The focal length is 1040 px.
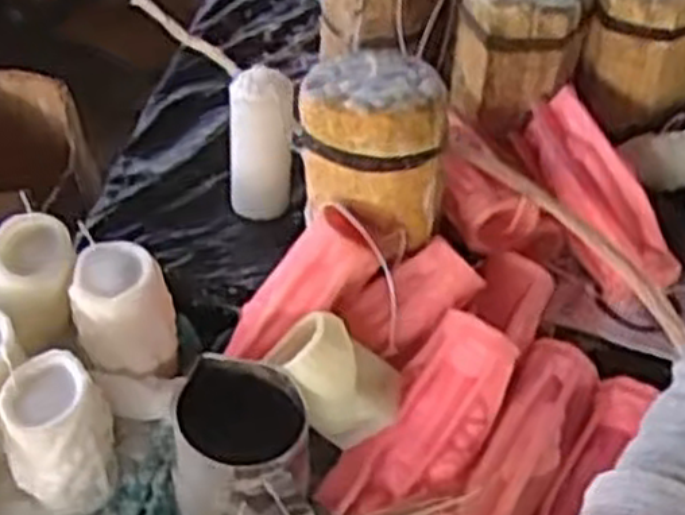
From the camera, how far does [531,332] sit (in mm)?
710

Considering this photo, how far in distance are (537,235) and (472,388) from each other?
0.146 metres

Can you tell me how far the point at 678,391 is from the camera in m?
0.389

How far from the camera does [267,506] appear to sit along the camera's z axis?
61.3 centimetres

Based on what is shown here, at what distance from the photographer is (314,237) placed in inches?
26.36

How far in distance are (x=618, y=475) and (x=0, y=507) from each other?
448 mm

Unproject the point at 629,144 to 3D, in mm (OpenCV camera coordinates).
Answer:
(201, -77, 795)

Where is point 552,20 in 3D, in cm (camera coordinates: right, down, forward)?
(14.1, -16.0, 77.2)

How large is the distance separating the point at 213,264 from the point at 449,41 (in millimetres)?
254

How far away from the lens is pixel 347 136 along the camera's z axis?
0.671 metres

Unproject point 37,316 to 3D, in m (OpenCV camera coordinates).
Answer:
(-0.215, 0.040, 0.710)

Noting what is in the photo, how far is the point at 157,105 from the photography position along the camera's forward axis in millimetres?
918

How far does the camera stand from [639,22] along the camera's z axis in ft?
2.588

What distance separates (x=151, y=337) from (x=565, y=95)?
1.131ft

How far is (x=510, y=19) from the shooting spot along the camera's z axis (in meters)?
0.779

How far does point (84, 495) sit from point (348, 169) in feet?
0.898

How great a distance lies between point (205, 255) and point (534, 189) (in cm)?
24.0

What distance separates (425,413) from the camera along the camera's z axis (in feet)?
2.179
